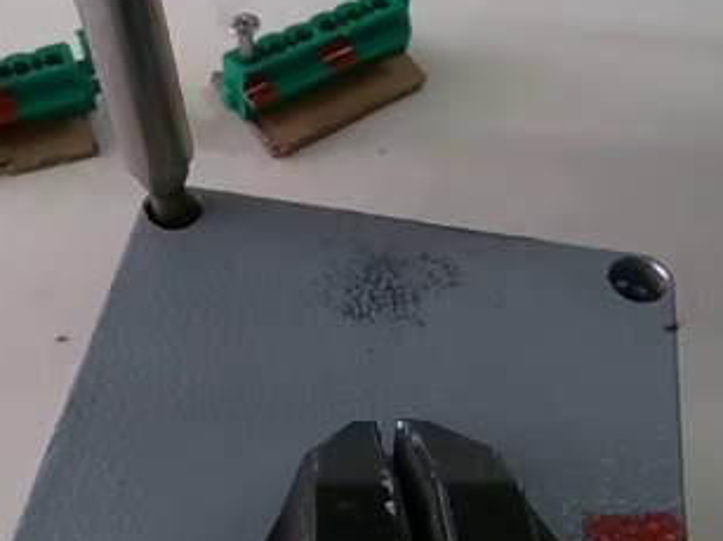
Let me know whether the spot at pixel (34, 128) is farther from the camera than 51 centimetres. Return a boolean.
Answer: False
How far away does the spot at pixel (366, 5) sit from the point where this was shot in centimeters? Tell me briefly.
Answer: Roughly 21.9 centimetres.
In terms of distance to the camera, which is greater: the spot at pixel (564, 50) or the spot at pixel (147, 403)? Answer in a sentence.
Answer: The spot at pixel (564, 50) sits farther back.
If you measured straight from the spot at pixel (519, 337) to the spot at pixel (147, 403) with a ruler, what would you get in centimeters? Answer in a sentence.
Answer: It's about 4.7 centimetres.
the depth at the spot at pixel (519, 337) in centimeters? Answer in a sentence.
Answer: I'd estimate 11.9 centimetres.
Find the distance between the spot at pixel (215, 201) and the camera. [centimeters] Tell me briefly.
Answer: About 12.9 centimetres from the camera.
